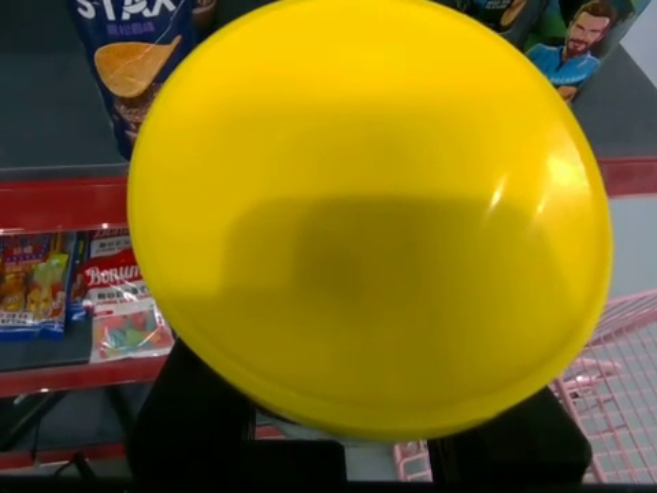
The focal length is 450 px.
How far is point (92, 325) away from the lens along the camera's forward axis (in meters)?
0.668

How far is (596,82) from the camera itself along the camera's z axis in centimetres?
46.8

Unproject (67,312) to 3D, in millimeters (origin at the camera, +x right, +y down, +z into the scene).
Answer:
(-399, 102, 666)

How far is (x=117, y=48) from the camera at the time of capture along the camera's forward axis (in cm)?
24.2

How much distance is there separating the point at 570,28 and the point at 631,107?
0.158m

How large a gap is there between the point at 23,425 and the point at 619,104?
1161 mm

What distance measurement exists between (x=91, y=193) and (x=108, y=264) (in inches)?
16.29

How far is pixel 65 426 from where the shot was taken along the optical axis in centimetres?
95.8

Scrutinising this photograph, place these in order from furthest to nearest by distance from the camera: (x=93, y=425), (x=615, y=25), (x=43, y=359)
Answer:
1. (x=93, y=425)
2. (x=43, y=359)
3. (x=615, y=25)

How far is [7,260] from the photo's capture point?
67.1 cm

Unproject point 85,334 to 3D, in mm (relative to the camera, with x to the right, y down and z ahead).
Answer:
(-369, 135, 663)

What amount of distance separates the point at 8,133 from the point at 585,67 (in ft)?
1.475

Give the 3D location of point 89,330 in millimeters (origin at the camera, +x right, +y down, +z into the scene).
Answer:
(-364, 129, 667)

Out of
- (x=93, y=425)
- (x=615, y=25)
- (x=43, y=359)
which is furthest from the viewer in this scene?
(x=93, y=425)

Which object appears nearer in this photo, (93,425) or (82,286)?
(82,286)

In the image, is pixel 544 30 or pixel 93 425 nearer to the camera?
pixel 544 30

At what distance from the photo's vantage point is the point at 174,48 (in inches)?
10.18

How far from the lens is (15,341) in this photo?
2.111ft

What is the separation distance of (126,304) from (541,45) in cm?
61.9

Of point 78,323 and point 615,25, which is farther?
point 78,323

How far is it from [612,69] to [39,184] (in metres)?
0.541

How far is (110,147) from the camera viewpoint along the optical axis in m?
0.335

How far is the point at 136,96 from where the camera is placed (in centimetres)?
26.9
